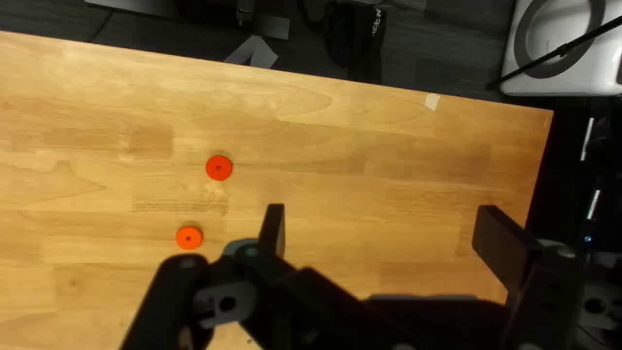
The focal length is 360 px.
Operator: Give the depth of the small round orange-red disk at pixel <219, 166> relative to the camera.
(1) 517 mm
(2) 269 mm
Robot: 1
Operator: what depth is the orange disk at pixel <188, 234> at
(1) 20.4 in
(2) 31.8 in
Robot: 1
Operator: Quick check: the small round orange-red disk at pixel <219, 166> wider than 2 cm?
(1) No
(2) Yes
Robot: 2
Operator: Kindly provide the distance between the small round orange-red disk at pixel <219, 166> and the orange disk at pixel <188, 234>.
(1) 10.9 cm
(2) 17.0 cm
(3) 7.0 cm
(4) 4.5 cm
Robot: 1
